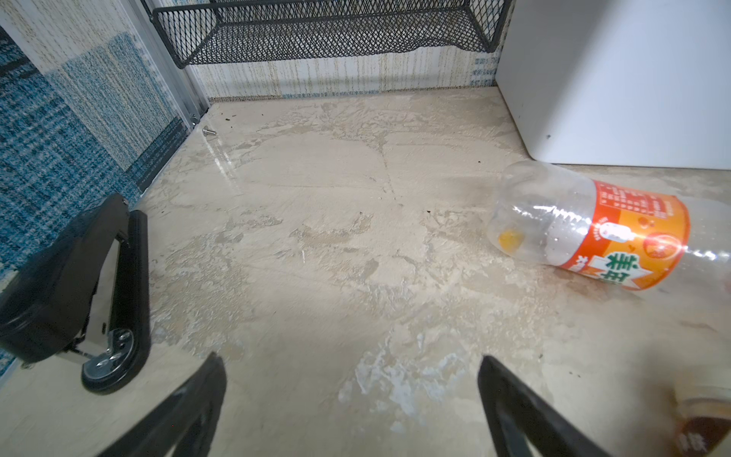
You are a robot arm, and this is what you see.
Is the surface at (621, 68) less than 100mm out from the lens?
Nope.

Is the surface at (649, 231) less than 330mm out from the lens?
Yep.

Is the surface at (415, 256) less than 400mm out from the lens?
Yep.

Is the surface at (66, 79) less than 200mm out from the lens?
Nope.

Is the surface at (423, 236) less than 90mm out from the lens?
Nope.

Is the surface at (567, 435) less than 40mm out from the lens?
Nope.

